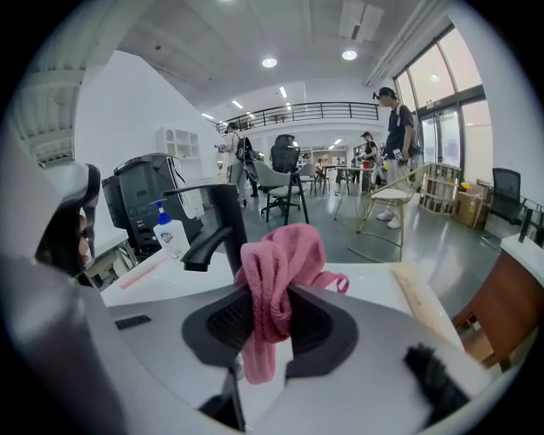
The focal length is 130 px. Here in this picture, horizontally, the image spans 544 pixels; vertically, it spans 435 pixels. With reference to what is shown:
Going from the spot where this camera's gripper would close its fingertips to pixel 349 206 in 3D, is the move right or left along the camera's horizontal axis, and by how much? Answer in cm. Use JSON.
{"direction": "right", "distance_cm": 130.9}

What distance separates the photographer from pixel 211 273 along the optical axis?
0.250 metres

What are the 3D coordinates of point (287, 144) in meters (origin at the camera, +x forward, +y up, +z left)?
(1.538, 0.981, -0.175)

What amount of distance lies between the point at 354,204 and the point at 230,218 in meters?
2.489

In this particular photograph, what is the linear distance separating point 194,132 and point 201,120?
0.662m

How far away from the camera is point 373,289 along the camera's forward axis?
0.535 ft

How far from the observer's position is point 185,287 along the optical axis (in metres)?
0.220

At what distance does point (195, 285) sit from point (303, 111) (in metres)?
6.519

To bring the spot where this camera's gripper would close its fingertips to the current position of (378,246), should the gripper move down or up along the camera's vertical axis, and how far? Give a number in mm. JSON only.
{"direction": "down", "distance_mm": 192}

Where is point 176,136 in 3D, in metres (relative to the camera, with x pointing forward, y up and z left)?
(2.001, 1.732, 2.035)

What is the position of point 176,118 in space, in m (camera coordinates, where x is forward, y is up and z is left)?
(1.887, 2.137, 2.067)

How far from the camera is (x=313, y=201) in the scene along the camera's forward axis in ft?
8.223

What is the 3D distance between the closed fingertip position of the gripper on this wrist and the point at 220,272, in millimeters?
191

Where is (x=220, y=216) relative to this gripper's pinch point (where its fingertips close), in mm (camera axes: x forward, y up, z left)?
(63, 58, 68)

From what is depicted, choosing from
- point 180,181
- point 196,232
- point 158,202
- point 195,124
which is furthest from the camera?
point 195,124

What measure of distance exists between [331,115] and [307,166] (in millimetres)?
4014

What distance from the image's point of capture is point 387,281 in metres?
0.166

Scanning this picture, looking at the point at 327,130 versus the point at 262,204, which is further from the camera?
the point at 327,130

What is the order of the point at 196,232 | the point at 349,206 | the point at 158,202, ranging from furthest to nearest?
1. the point at 349,206
2. the point at 196,232
3. the point at 158,202

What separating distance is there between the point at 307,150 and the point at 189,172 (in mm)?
4592

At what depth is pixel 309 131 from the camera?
4.578 meters

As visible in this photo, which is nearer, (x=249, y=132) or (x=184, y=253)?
(x=184, y=253)

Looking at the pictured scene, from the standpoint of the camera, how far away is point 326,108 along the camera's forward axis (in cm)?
413.2

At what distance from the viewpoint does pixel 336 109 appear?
4.030 m

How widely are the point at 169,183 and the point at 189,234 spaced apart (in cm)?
61.5

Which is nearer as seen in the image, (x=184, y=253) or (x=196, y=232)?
(x=184, y=253)

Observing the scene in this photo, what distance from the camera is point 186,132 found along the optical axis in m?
2.180
